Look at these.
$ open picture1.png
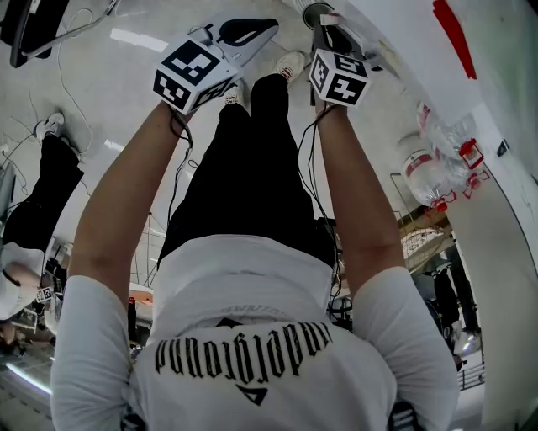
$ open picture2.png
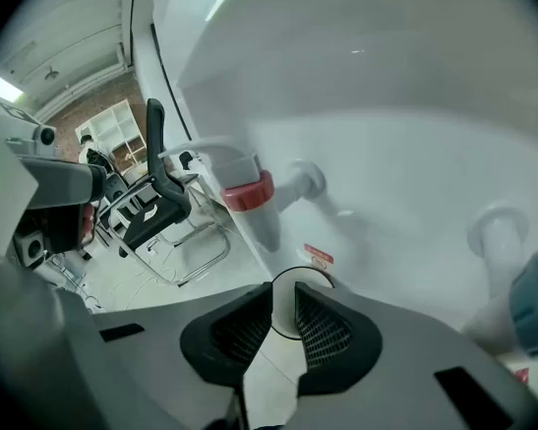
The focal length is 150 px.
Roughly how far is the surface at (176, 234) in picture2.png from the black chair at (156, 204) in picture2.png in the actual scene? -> 577 mm
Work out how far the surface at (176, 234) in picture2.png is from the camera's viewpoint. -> 1347 mm
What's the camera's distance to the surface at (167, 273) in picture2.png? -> 1021 mm
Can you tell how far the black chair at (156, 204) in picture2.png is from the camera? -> 863 mm
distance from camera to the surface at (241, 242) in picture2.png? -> 1059 mm
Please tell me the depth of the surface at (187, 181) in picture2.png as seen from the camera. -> 1220 mm
